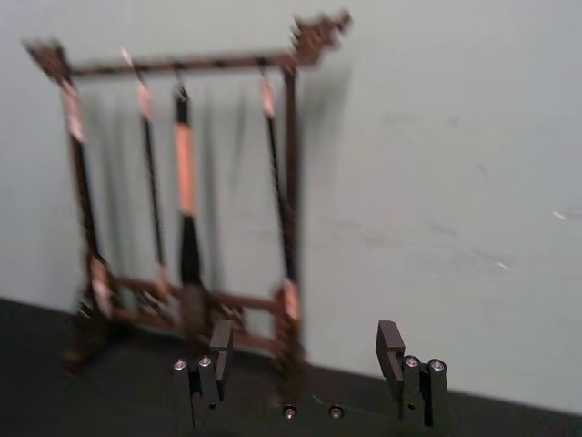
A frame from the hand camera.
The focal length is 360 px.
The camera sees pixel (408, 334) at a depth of 37.8 cm.
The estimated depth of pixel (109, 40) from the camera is 41.6 cm.
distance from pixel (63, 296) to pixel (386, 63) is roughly 56.2 cm
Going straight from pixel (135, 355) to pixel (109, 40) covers 38.3 cm.
